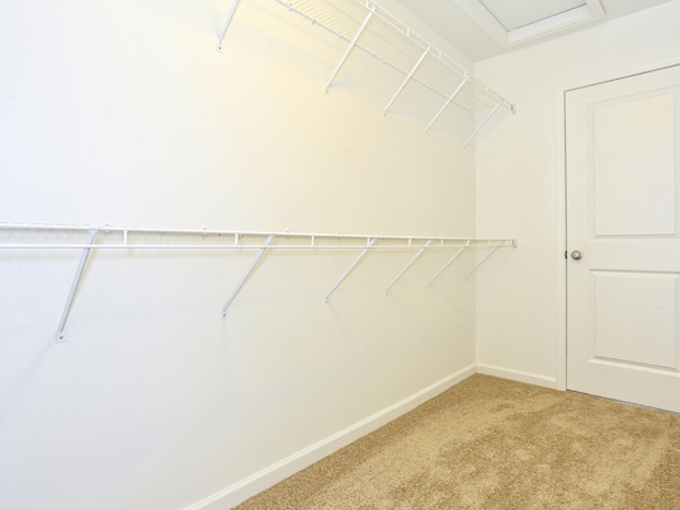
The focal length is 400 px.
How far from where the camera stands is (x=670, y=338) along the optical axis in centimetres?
221

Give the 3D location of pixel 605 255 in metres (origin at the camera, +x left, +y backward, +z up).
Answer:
(-1.61, -2.41, 0.00)

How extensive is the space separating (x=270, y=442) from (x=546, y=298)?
2.00 m

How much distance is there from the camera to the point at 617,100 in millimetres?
2350

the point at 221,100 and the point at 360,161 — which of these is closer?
the point at 221,100

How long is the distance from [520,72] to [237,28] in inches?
81.6

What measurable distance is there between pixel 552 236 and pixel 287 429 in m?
2.05

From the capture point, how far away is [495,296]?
2850 millimetres

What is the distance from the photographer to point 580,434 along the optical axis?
6.45 feet

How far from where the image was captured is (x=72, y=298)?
3.47 feet

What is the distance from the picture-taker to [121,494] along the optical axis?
3.86 feet

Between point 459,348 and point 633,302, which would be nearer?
point 633,302

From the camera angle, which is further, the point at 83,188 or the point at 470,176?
the point at 470,176

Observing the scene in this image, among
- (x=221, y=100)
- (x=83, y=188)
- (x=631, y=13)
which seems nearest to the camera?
(x=83, y=188)

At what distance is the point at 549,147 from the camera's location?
2.59 meters

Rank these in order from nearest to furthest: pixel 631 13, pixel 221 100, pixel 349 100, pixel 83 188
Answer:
pixel 83 188 → pixel 221 100 → pixel 349 100 → pixel 631 13

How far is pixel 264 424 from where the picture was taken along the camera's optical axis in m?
1.55

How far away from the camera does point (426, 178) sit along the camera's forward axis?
2407 mm

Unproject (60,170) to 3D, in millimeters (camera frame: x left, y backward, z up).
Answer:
(742, -1067, 224)

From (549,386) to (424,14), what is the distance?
244cm

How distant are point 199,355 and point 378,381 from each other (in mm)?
1034

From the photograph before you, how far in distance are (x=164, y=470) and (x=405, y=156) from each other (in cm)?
182

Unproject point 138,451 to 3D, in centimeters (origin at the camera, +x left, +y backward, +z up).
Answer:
(61, -121, -60)
